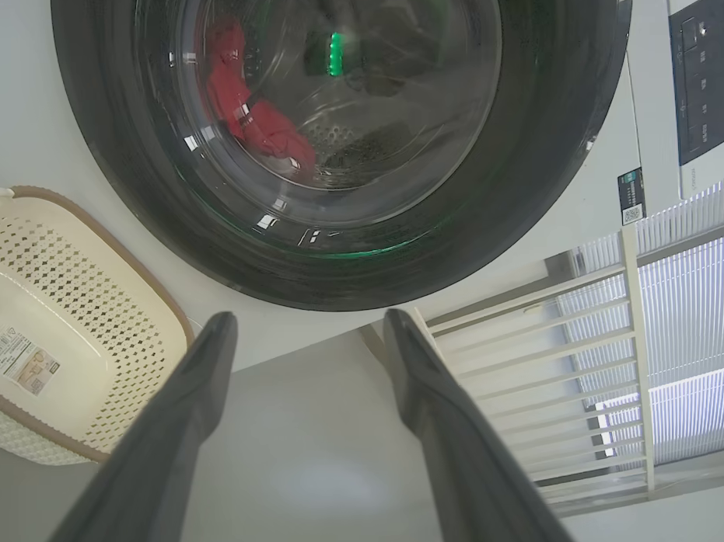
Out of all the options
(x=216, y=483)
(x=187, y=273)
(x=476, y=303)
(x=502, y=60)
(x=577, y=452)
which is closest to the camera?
(x=502, y=60)

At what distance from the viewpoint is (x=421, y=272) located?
0.449 metres

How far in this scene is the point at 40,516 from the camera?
1.178 ft

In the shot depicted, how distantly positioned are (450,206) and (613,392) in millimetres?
1897

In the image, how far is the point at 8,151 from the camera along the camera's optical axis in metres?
0.370

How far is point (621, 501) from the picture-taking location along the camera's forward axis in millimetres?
2327

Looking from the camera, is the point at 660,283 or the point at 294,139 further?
the point at 660,283

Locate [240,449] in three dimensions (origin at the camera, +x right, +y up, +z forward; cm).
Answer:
(-24.5, -36.6, 73.0)

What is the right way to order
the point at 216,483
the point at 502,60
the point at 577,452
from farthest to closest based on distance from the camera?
the point at 577,452 > the point at 216,483 > the point at 502,60

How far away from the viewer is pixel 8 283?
404 mm

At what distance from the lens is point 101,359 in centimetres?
48.9

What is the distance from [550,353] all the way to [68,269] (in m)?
1.776

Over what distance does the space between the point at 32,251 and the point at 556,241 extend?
2.013 ft

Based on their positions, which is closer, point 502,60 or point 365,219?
point 502,60

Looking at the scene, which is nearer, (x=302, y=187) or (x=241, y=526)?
(x=302, y=187)

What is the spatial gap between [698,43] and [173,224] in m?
0.537

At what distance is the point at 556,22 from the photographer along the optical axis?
1.040ft

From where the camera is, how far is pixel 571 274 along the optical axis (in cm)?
154.7

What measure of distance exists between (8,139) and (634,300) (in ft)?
6.132

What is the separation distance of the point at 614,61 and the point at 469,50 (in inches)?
4.58

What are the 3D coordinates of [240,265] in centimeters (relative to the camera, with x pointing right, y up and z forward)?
(-14.3, 0.7, 43.5)

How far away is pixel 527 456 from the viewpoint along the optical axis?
211.6 cm

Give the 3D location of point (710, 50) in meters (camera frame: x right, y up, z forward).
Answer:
(0.313, 0.199, 0.368)
